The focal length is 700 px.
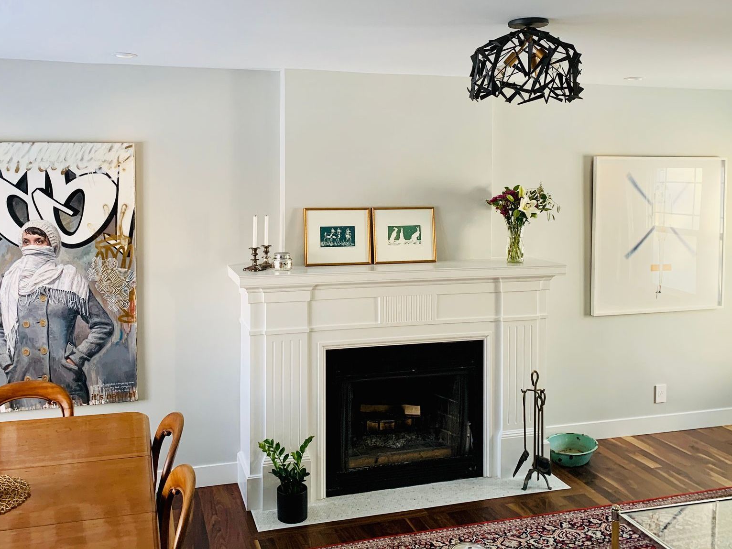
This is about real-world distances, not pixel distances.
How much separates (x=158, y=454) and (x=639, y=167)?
3.54m

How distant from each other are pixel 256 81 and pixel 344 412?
6.18 feet

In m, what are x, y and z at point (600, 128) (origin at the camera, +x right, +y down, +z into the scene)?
(1.50, -0.94, 4.55)

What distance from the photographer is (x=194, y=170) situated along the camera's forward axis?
3782mm

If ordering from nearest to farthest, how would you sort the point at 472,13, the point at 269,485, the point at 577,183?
the point at 472,13, the point at 269,485, the point at 577,183

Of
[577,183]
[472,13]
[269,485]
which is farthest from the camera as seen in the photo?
[577,183]

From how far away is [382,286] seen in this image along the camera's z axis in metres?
3.75

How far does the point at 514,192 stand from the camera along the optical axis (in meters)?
4.03

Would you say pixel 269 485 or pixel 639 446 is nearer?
pixel 269 485

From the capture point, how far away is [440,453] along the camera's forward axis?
13.2 ft

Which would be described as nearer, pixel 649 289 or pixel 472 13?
pixel 472 13

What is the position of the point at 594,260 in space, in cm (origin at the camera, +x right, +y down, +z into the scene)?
(147, -9, 458)

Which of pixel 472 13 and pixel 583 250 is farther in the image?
pixel 583 250

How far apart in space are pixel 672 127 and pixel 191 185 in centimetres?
316

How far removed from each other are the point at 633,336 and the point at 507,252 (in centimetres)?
123

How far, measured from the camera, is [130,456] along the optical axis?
237cm

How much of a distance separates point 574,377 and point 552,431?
38 centimetres

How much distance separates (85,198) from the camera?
361 cm

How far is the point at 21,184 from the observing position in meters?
3.50

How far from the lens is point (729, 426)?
16.7 feet

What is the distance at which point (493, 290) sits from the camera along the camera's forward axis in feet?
13.0

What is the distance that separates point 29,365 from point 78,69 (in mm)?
1551

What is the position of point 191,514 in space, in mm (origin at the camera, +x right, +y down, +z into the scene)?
(-457, 627, 1812)
